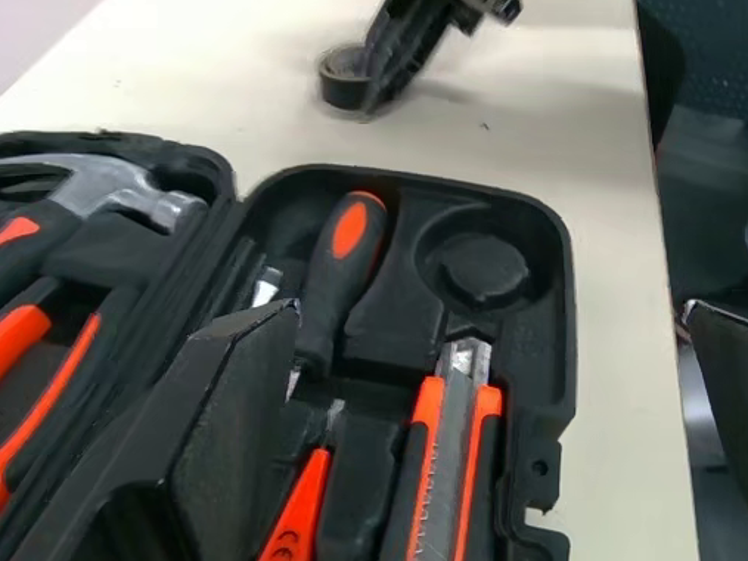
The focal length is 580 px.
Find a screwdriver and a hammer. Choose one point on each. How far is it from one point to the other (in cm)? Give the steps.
Screwdriver: at (345, 253), depth ~ 23.4 cm
Hammer: at (102, 182), depth ~ 25.7 cm
Gap across the image ~ 11.8 cm
Depth gap = 25.7 - 23.4 = 2.3 cm
Total distance = sqrt(gap across the image**2 + depth gap**2) = sqrt(11.8**2 + 2.3**2) = 12.0 cm
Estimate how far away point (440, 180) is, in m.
0.254
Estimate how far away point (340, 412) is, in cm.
19.5
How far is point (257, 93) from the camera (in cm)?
31.9
